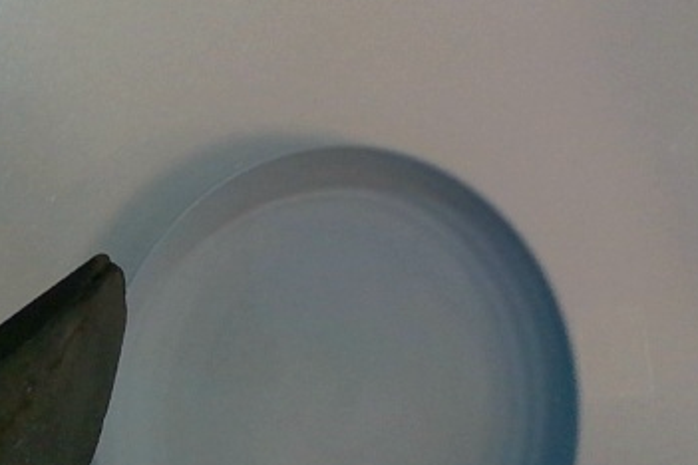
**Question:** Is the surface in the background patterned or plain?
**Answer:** Plain, with no clear pattern

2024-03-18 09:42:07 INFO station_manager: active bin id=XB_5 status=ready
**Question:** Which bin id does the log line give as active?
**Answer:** The active bin id is XB_5.

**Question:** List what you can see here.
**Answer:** A round dish, a pale surface, a dark gripper finger

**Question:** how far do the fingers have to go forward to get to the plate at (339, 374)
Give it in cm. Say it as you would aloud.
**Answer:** Fifteen centimetres

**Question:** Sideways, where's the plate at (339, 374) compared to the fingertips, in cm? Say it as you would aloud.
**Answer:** Two centimetres to the left

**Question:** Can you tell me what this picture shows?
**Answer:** A round, shallow bluish-grey dish sits on a plain pale surface, with a dark gripper finger reaching in at the left.

